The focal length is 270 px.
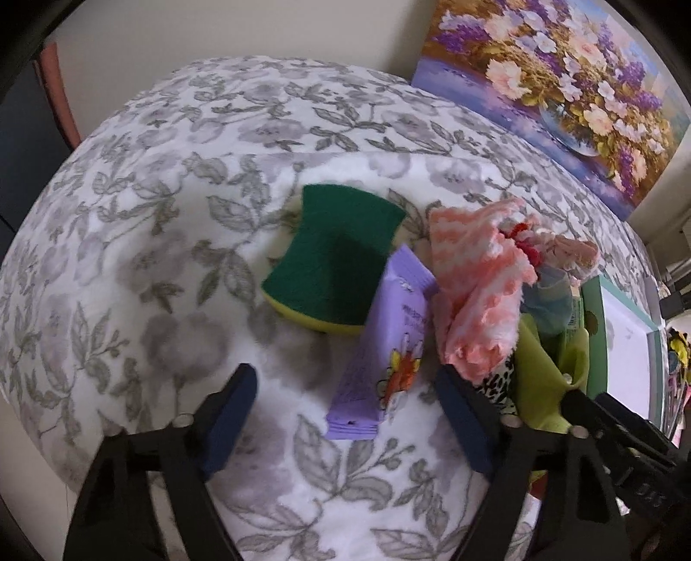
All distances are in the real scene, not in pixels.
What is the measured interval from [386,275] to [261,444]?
120 millimetres

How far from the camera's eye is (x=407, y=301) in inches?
4.57

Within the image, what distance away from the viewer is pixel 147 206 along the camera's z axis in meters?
0.182

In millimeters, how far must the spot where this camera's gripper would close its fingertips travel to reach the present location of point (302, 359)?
38

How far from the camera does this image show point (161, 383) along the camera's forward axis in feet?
0.447

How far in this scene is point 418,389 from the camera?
0.526 feet

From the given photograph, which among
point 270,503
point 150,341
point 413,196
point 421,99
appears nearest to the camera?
point 270,503

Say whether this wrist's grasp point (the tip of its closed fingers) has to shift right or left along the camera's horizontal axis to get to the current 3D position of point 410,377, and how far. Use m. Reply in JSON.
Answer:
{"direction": "right", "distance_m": 0.034}

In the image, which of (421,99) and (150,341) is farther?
(421,99)

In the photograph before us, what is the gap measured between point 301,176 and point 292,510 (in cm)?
25.1

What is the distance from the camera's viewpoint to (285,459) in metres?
0.133

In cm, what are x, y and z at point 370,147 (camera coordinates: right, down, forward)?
(2.8, -15.6, 24.6)

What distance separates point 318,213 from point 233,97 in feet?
0.930

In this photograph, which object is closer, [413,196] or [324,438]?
[324,438]

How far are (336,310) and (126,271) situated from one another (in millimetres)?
173

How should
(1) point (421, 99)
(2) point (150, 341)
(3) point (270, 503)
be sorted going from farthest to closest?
(1) point (421, 99) → (2) point (150, 341) → (3) point (270, 503)

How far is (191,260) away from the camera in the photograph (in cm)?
17.1

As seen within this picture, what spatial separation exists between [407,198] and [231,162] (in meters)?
0.161

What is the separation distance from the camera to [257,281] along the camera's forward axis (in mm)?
172

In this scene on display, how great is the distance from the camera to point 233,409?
8.2 centimetres

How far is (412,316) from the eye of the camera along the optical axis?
119mm

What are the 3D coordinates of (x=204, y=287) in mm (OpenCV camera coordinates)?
(-96, -6, 165)

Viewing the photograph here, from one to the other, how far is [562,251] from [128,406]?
33.3 centimetres

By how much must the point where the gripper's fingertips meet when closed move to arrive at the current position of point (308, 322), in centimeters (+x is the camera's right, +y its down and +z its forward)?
(-2.0, -2.0, 2.1)

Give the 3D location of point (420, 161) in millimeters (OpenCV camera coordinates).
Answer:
(76, -134, 232)

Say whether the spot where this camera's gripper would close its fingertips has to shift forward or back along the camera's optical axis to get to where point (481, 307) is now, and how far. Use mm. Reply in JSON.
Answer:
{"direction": "back", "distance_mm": 20}
